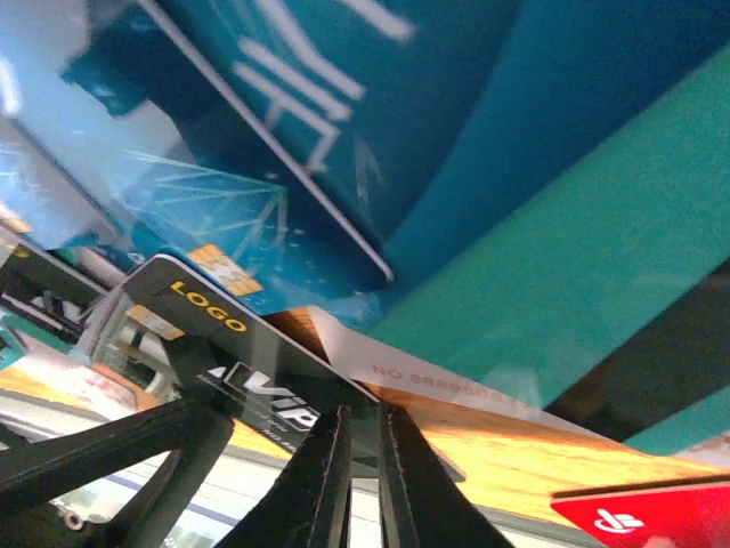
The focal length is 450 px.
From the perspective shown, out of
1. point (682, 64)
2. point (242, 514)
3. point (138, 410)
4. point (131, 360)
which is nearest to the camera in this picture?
point (682, 64)

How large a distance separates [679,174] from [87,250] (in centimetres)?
8.7

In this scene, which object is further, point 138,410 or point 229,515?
point 229,515

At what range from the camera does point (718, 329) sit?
4.8 centimetres

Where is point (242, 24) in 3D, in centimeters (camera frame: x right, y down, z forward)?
(-1.1, -2.2, 4.0)

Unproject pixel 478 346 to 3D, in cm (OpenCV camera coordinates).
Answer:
(1.7, 1.1, 6.3)

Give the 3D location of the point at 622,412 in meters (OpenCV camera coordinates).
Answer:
(0.037, 0.020, 0.063)

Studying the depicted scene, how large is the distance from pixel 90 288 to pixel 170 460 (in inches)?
2.60

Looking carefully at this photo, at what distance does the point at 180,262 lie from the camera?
7.1 centimetres

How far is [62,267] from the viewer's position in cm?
8.9

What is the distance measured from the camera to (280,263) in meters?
0.063

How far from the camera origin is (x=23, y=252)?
0.089 metres

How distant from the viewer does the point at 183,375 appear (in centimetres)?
11.4

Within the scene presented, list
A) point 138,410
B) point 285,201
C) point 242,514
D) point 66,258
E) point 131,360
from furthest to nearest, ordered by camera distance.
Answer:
point 242,514
point 138,410
point 131,360
point 66,258
point 285,201

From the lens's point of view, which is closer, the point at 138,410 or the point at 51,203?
the point at 51,203

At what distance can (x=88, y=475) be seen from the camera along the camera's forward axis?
11.5cm

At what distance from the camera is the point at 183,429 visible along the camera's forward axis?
123mm

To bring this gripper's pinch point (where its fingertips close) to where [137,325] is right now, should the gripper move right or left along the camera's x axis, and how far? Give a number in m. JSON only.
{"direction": "left", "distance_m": 0.049}

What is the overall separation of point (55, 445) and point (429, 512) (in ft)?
0.351

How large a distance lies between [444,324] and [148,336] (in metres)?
0.071

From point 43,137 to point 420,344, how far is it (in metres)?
0.060

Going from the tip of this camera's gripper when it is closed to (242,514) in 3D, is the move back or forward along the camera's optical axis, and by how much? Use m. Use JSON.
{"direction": "forward", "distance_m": 0.130}

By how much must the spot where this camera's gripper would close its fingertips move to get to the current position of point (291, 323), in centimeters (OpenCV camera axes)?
(-1.2, -2.5, -2.0)

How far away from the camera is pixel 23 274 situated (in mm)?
98

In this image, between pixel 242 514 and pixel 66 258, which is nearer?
pixel 66 258

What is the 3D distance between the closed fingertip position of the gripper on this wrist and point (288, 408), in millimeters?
21

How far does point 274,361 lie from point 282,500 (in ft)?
0.112
